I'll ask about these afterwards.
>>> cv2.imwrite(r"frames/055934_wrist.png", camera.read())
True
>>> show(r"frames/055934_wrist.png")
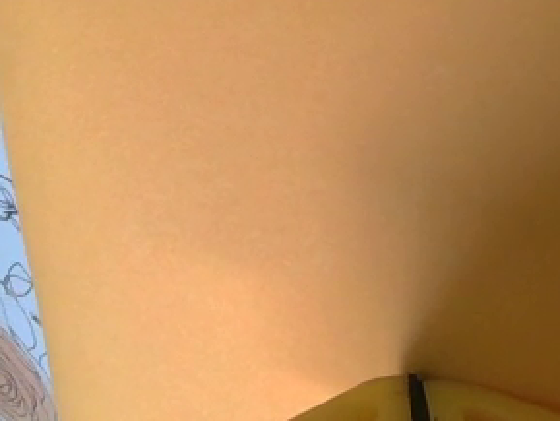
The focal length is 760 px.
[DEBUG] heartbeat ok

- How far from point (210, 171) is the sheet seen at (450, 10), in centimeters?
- 4.1cm
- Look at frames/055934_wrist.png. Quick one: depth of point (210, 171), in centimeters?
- 9.5cm
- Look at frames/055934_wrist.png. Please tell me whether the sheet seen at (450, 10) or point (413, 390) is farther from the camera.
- point (413, 390)
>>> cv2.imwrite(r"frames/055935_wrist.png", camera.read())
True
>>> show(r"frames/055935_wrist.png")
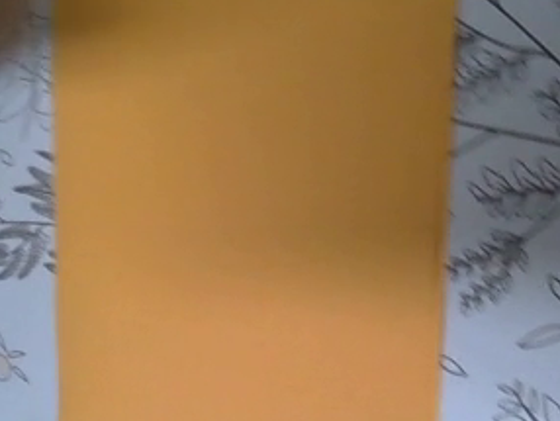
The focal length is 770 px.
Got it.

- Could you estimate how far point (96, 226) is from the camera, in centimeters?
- 18.6cm
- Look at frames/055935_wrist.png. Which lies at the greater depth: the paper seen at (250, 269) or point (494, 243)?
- the paper seen at (250, 269)
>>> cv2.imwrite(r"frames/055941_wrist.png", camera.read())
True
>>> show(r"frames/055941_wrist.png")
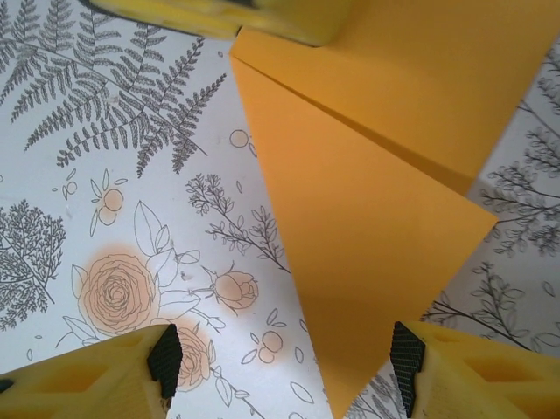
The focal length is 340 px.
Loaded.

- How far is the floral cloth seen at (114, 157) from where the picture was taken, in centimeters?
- 16.2cm
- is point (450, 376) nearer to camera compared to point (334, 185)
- yes
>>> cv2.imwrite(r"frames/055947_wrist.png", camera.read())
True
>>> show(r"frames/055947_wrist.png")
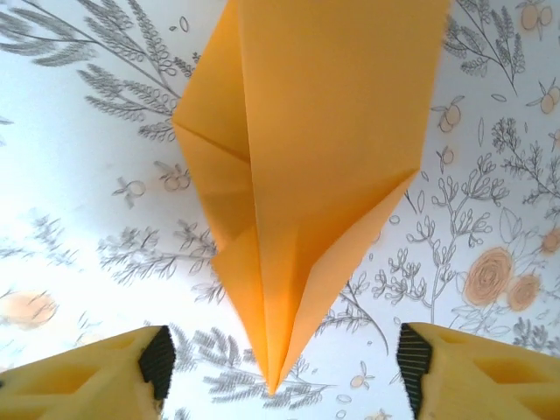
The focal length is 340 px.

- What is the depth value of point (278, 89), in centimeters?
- 11.4cm
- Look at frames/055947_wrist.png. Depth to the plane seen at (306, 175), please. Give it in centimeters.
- 12.3cm
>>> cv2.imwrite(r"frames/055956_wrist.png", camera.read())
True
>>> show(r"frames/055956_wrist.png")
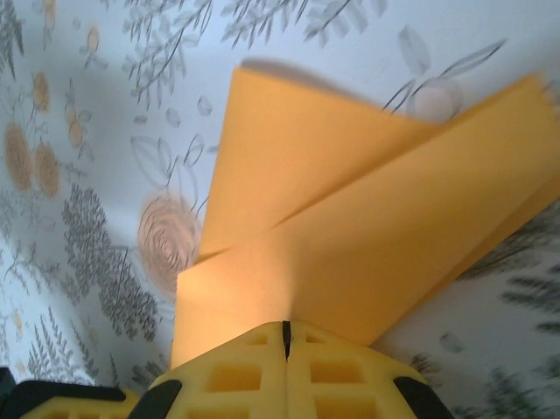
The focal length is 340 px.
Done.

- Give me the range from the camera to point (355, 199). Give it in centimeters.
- 7.6cm
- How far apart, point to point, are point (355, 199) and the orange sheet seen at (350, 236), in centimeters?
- 0.9cm
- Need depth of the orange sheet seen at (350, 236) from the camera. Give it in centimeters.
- 7.8cm
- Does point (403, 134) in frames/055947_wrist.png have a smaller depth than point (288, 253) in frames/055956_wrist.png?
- no
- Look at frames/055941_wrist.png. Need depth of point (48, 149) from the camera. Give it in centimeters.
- 17.0cm
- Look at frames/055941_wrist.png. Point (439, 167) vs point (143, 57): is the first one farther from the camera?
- no
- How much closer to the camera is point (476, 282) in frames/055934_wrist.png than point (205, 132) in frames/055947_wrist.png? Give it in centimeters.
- 4.9cm
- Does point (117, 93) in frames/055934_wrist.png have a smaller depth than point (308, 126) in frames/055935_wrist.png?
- yes
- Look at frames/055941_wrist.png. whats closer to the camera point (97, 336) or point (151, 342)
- point (151, 342)
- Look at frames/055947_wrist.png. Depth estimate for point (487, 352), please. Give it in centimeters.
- 7.1cm
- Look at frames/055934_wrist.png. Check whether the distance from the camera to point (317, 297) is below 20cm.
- yes
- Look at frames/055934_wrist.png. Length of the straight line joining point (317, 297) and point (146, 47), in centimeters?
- 3.6cm
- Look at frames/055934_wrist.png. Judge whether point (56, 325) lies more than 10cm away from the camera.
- yes
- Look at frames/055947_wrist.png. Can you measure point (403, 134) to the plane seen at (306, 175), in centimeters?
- 5.6cm
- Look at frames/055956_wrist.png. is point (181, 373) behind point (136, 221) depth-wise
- no
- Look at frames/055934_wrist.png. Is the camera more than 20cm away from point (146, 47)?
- no
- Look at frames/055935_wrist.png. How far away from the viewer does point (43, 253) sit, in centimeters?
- 19.8cm
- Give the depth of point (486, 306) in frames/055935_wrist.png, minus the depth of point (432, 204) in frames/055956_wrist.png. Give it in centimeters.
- 6.5cm
